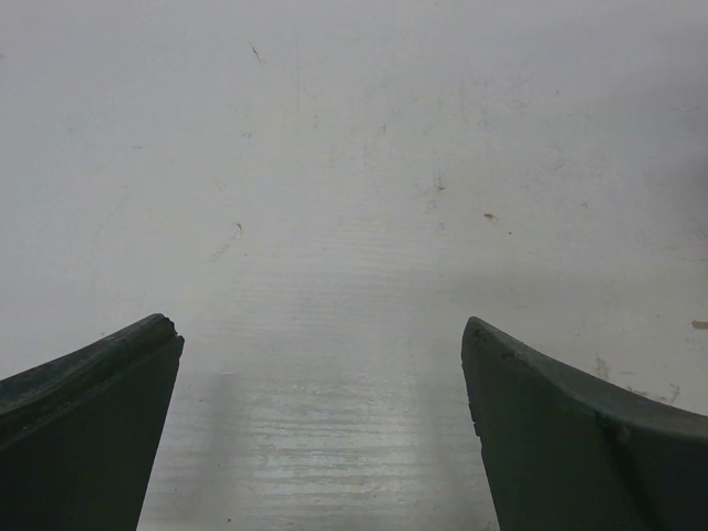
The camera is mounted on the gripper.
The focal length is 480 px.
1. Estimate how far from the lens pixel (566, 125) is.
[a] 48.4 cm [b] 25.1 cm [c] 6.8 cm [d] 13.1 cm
b
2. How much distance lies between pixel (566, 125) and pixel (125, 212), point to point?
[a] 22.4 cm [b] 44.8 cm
a
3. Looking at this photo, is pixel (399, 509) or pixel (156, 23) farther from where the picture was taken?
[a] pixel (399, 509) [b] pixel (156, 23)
b
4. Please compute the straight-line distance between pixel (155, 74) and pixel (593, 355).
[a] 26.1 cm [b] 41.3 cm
a
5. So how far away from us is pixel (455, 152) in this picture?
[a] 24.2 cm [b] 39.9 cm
a
